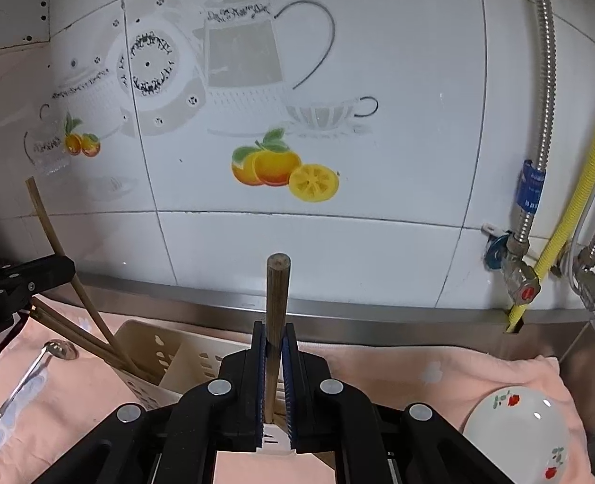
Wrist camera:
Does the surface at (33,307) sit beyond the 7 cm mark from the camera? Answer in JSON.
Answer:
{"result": true}
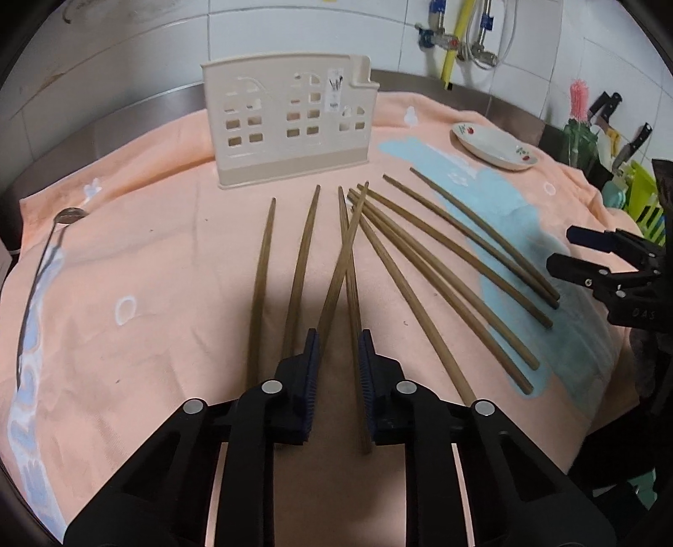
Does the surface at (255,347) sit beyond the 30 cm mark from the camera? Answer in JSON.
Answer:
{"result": false}
